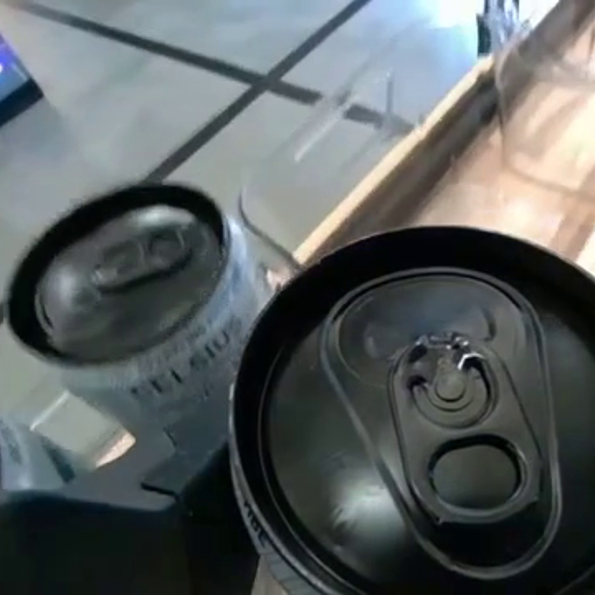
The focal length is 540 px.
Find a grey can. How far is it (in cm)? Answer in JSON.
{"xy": [139, 291], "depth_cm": 11.5}
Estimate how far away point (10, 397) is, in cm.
130.4
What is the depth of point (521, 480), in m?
0.070
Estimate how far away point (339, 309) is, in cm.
8.6
